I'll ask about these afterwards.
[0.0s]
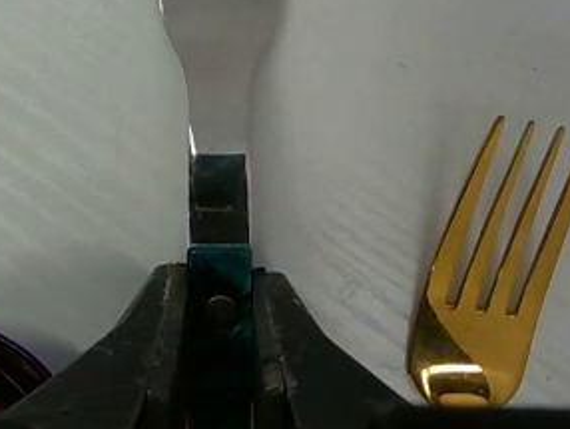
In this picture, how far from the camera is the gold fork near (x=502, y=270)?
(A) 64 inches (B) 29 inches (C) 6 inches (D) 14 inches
C
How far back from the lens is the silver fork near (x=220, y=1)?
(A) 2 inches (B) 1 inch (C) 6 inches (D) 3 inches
C
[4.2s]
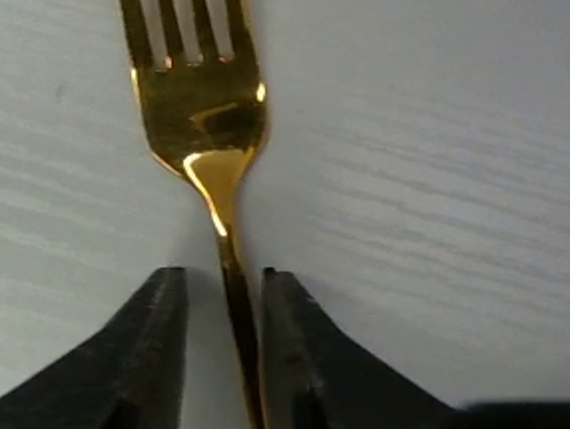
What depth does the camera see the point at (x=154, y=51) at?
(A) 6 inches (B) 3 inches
A
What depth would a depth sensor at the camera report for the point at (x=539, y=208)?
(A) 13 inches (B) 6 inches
B
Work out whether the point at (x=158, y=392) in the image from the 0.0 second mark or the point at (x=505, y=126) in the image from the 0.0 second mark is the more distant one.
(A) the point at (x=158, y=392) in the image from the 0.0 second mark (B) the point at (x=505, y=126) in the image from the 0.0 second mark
B
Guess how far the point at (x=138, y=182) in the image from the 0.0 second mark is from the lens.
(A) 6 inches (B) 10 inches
A
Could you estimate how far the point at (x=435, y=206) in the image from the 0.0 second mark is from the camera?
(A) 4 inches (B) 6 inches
B
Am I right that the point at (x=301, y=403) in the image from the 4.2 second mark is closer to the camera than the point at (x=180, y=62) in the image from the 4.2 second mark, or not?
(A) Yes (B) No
A
